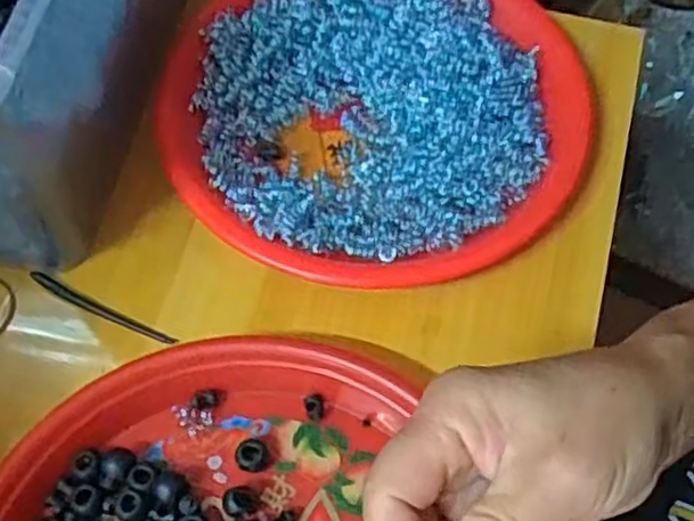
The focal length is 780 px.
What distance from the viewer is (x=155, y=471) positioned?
34.4 cm

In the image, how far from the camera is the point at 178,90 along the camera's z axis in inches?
17.81

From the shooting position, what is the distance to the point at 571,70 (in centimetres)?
46.9

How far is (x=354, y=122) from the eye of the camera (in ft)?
1.50

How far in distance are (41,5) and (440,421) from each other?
0.21 m

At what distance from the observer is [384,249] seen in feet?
1.34

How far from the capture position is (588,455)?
0.22 metres

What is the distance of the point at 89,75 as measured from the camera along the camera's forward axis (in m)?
0.40

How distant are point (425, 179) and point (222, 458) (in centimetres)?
17.9

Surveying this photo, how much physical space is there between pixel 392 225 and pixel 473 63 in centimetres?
10.3

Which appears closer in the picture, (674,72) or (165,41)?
(165,41)

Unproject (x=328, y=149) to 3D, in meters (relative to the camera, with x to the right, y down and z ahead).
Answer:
(-0.009, -0.058, 0.452)

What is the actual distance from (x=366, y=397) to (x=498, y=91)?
18.7cm

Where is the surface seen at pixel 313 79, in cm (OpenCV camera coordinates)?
(-1.8, -9.8, 46.5)

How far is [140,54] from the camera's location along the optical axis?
43.3cm

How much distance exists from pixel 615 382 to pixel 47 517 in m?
0.25

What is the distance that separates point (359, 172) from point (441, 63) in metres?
0.07

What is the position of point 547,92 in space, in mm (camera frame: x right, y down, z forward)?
(113, -90, 457)

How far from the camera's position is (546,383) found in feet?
0.79
